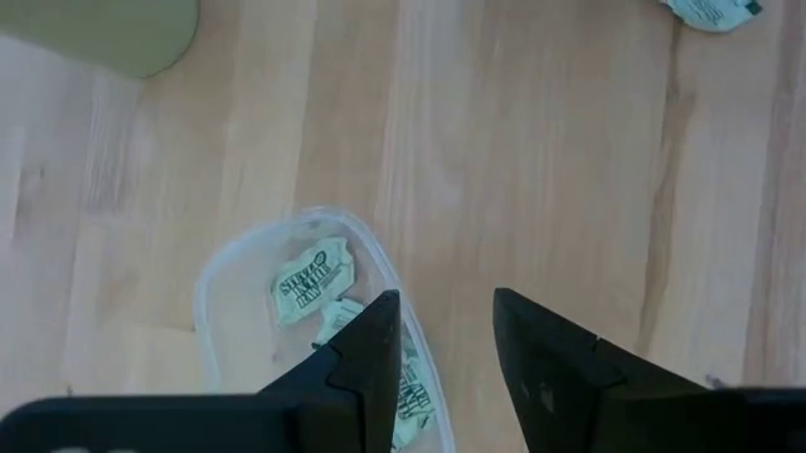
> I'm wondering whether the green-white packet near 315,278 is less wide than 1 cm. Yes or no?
No
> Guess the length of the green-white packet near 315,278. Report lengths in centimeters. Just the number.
4.9
